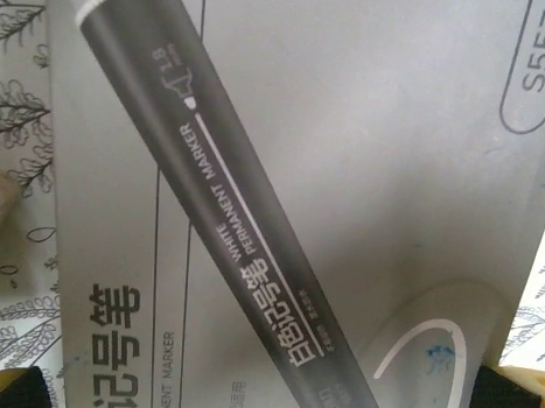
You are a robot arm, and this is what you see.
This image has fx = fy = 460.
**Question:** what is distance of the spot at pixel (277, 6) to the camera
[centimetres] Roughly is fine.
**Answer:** I'd say 6 centimetres.

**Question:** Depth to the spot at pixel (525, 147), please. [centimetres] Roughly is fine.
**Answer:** Somewhere near 7 centimetres.

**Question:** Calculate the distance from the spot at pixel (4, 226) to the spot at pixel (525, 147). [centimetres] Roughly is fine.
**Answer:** That's roughly 11 centimetres.

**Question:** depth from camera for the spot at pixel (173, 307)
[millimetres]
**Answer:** 75 millimetres, roughly.

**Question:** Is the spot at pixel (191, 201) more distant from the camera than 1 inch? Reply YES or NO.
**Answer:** YES

